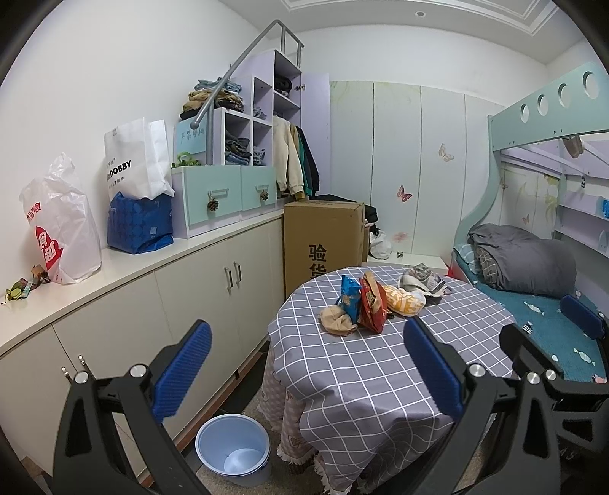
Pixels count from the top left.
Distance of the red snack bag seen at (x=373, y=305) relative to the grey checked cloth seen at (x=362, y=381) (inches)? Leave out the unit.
5.3
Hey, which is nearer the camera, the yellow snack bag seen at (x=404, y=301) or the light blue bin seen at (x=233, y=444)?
yellow snack bag
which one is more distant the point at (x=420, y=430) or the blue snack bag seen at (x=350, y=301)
blue snack bag seen at (x=350, y=301)
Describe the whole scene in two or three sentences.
A two-armed gripper view shows a small bedroom with a long row of pale cabinets on the left, a cloth-covered table in the middle and a bed with teal bedding on the right. Bags, folded clothes and a large cardboard box are stored around the room, and several items sit on the table. A plastic bucket stands on the floor between the cabinets and the table.
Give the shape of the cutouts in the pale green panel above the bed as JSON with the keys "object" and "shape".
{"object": "cutouts in the panel above the bed", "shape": "round"}
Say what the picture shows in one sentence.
The picture shows a cluttered bedroom with cabinets, a table covered by a checked cloth, and a bed, seen from between gripper jaws with blue pads.
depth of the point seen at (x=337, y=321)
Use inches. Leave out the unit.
17.2
